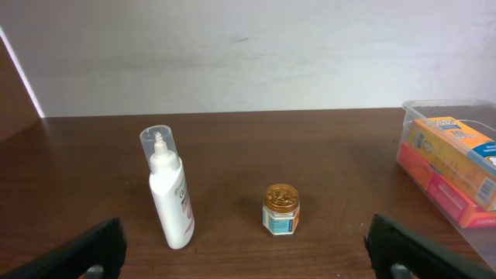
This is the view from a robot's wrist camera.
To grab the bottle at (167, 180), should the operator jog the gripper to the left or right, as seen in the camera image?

left

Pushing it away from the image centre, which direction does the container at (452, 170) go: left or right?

right

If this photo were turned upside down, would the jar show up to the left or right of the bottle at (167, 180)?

left

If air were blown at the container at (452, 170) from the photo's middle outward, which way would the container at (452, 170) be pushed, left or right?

right

